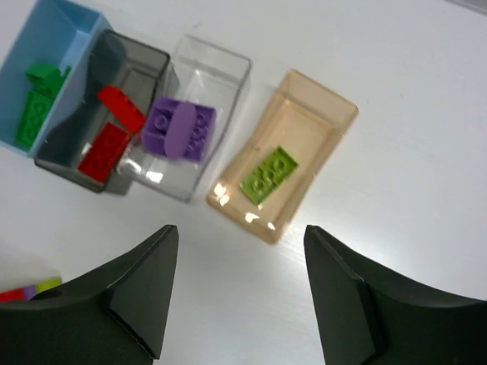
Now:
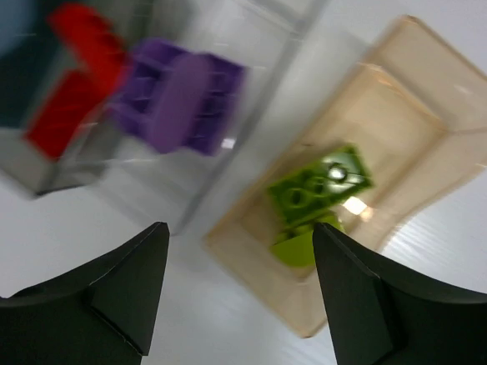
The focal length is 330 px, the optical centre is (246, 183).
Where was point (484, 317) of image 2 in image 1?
on the gripper
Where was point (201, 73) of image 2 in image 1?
[190, 112]
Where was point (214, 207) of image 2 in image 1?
[205, 197]
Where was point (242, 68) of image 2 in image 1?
[213, 109]
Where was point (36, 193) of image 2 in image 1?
[99, 191]
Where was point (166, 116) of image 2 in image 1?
[175, 135]
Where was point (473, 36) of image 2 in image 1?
[335, 79]
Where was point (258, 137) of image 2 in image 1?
[227, 150]
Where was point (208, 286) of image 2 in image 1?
[208, 250]
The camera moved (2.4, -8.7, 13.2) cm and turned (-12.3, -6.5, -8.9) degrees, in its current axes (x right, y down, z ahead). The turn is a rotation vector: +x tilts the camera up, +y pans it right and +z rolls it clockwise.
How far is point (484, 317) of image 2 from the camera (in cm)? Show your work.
In image 1: it moves with the camera, so can't triangulate
Depth by eye ≈ 4.6 cm
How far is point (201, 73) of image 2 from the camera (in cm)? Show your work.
In image 1: (190, 112)
Lens distortion: small
Without the rotation = (190, 112) rotated by (12.3, 6.5, 8.9) degrees = (243, 29)
Parallax in y = 29 − 73 = -44 px
Pixels from centre = 29 − 183 = -154 px
Depth = (focal length × move down − pixels from centre × move ahead) / parallax = (330 × (-8.7) − (-154) × 13.2) / (-44) = (-2871 − (-2032.8)) / (-44) = -838.2 / (-44) = 19.1 cm
